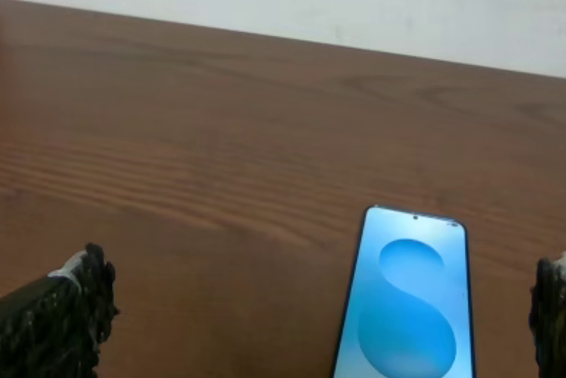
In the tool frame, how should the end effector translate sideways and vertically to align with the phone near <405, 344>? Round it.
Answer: Right: 4 centimetres, then down: 15 centimetres.
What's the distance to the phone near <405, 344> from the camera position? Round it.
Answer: 26 centimetres.
